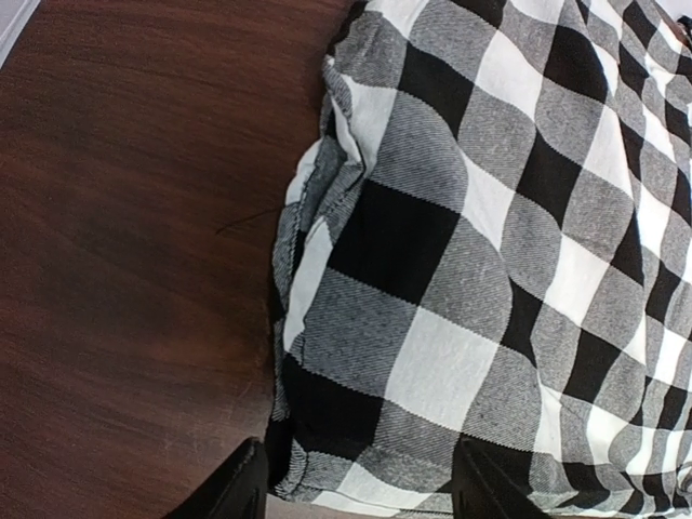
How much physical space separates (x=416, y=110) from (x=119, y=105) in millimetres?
126

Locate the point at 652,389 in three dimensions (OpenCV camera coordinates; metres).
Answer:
(0.224, 0.090, 0.201)

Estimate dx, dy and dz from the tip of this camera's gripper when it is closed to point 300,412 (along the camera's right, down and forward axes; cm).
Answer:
(-2.1, -0.2, 3.1)

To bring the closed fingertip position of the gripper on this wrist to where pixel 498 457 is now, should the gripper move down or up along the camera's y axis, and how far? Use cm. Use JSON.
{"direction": "down", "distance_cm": 2.7}

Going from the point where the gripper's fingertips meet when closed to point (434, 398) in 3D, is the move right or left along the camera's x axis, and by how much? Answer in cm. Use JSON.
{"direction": "right", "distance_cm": 2.9}

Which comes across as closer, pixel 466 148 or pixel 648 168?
pixel 466 148

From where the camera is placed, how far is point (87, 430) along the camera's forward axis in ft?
0.383

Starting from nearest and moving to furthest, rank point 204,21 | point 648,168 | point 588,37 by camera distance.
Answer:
1. point 204,21
2. point 588,37
3. point 648,168

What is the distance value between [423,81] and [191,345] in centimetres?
14.6

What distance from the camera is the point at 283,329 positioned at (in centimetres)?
13.2

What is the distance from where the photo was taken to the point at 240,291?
0.444ft

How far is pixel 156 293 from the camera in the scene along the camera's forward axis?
0.127 metres

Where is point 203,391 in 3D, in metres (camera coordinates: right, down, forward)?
(-0.060, 0.048, 0.131)

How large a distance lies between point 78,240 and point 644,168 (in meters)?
0.332

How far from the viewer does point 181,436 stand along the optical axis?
128 mm

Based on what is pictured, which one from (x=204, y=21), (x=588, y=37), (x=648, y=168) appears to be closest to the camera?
(x=204, y=21)

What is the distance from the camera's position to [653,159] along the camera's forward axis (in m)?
0.199

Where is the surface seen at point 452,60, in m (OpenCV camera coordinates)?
(0.047, -0.101, 0.150)

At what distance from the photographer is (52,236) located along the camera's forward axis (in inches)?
4.48

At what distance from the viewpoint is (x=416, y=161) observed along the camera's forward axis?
0.450ft

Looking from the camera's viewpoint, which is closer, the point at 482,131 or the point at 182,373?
the point at 182,373

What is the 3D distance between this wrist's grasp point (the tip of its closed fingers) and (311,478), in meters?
0.042

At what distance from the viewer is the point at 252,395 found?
13.6cm

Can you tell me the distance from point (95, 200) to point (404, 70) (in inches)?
5.49

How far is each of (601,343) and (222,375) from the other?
19.9 centimetres

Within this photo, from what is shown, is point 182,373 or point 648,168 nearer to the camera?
point 182,373

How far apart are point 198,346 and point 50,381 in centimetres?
7.3
